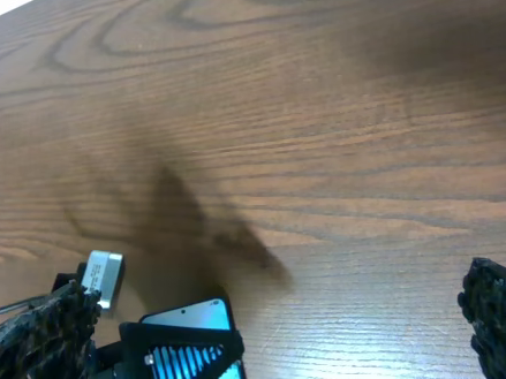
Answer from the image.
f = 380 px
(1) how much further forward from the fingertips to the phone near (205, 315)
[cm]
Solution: 16.5
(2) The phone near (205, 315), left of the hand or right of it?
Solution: left
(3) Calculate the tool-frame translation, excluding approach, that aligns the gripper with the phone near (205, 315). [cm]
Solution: 5.0 left, 17.3 down
